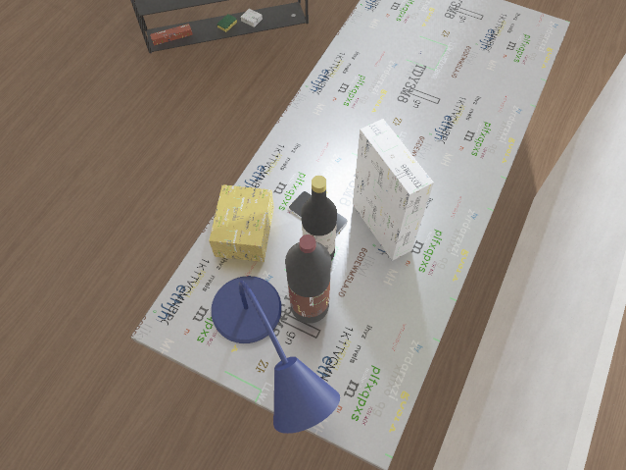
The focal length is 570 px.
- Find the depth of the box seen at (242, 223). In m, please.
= 1.30
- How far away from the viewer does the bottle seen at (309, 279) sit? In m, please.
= 1.06
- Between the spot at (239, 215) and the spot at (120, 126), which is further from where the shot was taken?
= spot at (120, 126)
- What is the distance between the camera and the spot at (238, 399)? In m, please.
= 2.08
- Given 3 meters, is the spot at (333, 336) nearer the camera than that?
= Yep
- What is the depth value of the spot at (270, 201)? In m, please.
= 1.34
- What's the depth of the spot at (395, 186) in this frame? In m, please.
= 1.12
